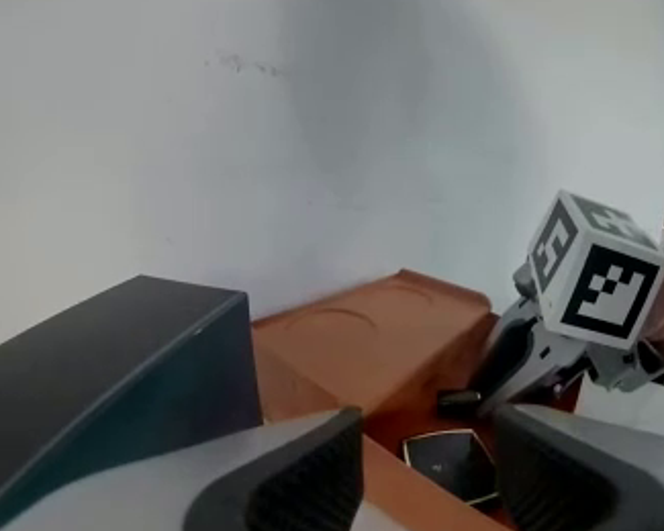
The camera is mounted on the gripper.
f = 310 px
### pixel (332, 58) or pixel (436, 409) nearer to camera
Pixel (436, 409).

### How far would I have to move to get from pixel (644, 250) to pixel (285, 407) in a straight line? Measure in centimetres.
26.0 cm.

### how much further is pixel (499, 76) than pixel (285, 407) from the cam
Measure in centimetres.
18.2 cm.

